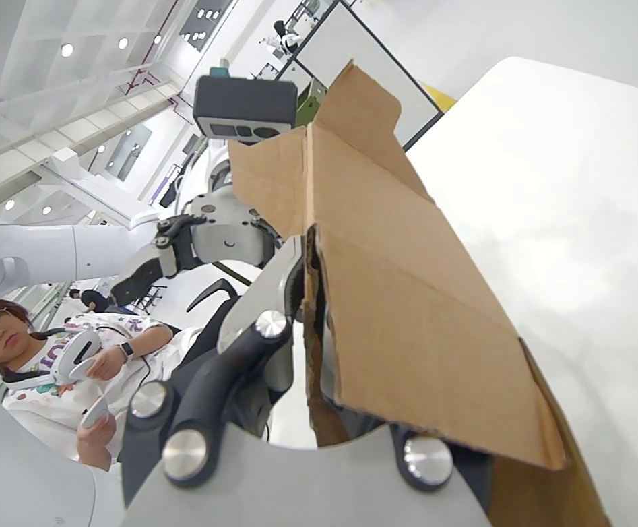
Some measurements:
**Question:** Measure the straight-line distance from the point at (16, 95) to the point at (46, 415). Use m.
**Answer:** Roughly 5.536 m in a straight line.

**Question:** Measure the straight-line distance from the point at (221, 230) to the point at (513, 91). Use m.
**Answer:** Roughly 0.419 m in a straight line.

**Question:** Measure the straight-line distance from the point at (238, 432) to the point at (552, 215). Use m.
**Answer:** Roughly 0.327 m in a straight line.

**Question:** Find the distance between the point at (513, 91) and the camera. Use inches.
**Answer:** Depth: 15.5 in.

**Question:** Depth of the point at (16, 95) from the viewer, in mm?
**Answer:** Estimated at 4051 mm.

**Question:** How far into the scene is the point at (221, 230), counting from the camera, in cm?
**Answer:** Close to 24.8 cm.

